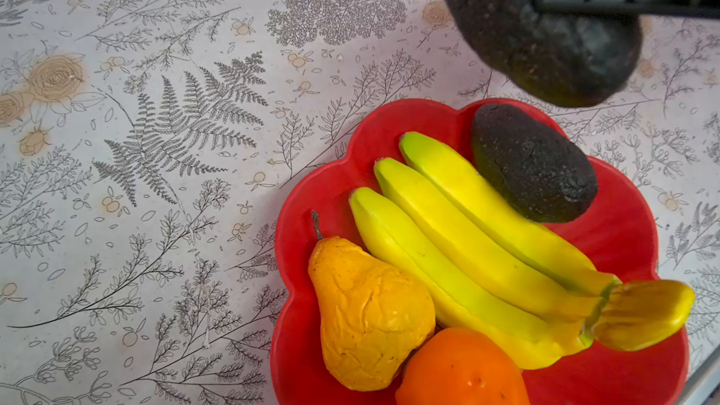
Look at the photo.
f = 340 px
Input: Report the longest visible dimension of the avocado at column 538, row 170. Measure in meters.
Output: 0.086
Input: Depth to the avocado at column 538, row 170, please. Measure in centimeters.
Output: 20.5
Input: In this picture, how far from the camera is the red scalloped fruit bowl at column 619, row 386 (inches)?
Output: 7.9
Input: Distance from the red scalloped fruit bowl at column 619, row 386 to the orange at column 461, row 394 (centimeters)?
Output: 10.8
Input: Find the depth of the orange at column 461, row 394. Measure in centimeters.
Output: 16.5
